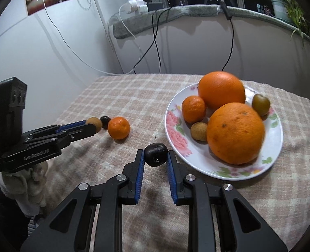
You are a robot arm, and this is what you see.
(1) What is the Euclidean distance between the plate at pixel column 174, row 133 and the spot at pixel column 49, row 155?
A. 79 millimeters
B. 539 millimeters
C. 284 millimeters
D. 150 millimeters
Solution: D
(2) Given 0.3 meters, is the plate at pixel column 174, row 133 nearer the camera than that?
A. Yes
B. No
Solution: A
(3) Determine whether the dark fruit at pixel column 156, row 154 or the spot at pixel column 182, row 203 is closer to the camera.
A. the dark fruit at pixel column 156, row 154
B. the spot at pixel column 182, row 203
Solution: B
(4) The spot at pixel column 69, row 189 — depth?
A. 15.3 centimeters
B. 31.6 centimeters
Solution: A
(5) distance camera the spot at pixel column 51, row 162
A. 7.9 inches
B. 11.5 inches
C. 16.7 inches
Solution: A
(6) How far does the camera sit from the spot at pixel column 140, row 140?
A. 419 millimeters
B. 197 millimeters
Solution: B
